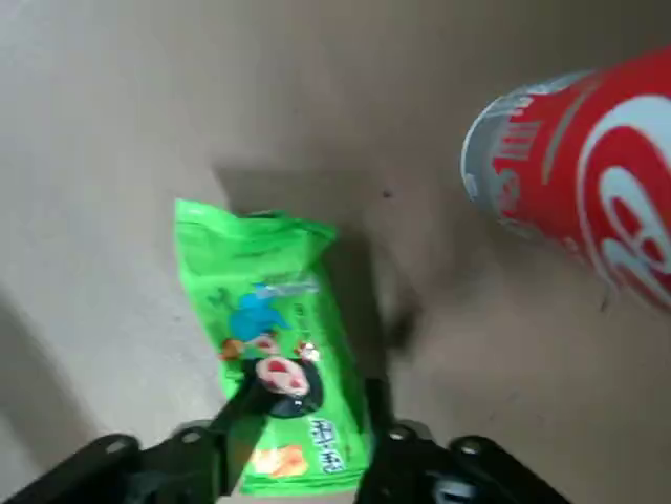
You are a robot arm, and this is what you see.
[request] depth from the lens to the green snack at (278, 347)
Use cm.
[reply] 13.4 centimeters
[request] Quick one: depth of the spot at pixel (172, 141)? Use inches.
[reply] 6.1 inches
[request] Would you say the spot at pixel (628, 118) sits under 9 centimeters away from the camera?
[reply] yes
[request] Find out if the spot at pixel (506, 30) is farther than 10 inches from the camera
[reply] no
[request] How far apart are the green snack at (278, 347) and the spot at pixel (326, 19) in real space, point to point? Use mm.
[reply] 114 millimeters
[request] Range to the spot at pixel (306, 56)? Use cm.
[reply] 14.5 centimeters
